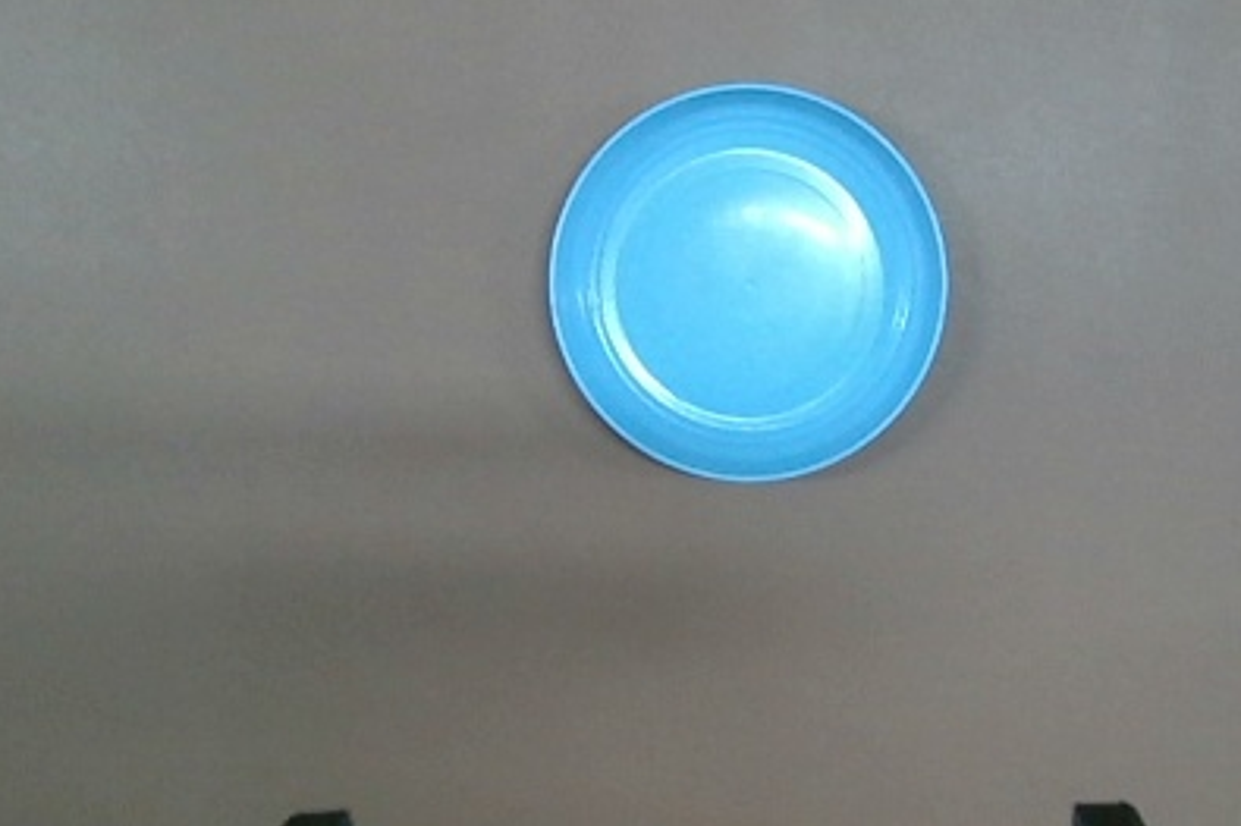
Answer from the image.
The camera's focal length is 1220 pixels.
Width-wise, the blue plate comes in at 197 mm.
